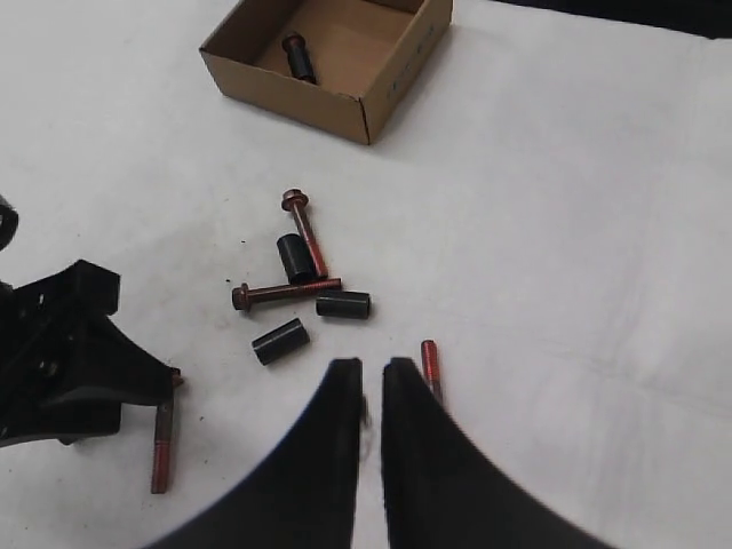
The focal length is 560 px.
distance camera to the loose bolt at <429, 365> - 35.4 cm
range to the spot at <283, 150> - 46.3 cm
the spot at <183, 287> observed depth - 41.2 cm
